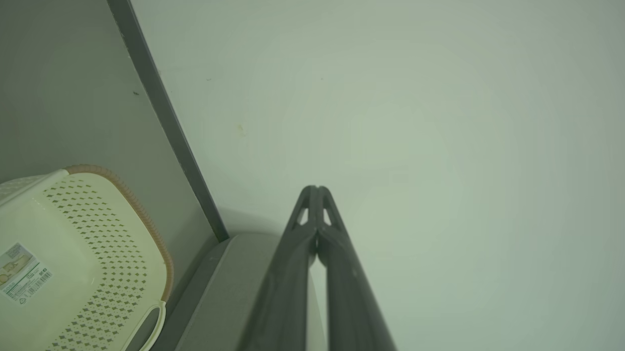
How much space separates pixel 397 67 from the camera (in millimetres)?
487

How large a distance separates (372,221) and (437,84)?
389 millimetres

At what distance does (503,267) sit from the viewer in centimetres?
71.7

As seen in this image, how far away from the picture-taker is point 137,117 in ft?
1.801

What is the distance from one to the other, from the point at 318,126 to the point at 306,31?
19.3 cm

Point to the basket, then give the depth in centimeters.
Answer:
(76,265), 40.3 centimeters

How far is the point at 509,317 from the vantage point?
2.791ft

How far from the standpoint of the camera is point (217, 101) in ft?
1.876

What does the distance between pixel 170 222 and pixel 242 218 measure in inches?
8.02

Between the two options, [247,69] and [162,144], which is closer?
[247,69]

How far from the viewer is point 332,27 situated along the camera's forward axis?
0.466 meters

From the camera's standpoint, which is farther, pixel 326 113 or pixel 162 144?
pixel 162 144

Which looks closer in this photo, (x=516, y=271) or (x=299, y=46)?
(x=299, y=46)

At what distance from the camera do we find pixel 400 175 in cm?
61.3

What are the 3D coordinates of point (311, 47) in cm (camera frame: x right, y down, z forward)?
(0.0, -25.4, 48.9)

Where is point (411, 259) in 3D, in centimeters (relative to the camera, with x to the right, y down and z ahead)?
(31.9, 27.2, 76.0)

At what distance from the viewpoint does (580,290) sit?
0.719 meters

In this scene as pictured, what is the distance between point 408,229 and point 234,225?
541mm
